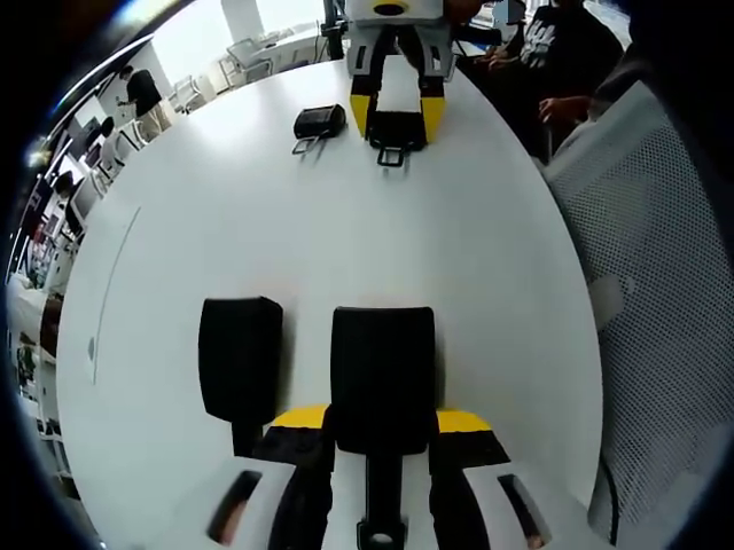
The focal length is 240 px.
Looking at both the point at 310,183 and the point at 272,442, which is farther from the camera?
the point at 310,183

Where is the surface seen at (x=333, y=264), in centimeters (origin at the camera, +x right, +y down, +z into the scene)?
(-2.9, -1.6, 15.6)

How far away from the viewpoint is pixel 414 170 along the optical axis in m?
0.183

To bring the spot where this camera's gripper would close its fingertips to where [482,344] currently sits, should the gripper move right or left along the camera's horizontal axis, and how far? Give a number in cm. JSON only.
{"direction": "right", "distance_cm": 5.7}

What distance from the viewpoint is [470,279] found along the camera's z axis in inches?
5.69

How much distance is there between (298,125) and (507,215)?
0.714ft

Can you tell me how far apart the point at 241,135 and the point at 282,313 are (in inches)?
11.07

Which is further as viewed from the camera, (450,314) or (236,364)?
(450,314)

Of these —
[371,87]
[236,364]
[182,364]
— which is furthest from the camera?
[371,87]

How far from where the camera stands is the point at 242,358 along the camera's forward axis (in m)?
0.109

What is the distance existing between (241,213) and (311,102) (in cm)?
21.3

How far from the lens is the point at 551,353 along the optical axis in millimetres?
122

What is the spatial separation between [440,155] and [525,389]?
0.647 feet

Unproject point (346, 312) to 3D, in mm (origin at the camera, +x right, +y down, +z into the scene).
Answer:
(-13, 10, 106)

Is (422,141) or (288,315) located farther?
(422,141)

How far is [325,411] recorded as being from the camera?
9.2 cm

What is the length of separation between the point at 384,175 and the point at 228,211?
146 millimetres

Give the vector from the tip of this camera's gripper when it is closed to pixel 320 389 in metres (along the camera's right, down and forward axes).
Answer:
(-0.036, -0.002, 0.012)

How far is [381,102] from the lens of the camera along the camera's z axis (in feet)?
0.782

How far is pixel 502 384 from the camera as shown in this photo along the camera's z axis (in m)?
0.119

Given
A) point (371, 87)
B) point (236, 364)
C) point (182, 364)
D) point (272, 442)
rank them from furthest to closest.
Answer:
1. point (371, 87)
2. point (182, 364)
3. point (236, 364)
4. point (272, 442)

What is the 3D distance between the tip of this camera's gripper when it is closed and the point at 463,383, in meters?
0.046

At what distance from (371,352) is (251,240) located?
13.6cm

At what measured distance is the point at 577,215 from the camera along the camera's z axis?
0.160 meters

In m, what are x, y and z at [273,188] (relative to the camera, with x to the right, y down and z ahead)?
(-0.093, -0.091, 0.190)

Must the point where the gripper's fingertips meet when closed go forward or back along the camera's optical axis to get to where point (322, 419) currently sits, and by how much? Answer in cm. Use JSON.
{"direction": "back", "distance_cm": 3.0}

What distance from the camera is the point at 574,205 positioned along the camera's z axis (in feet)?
0.530
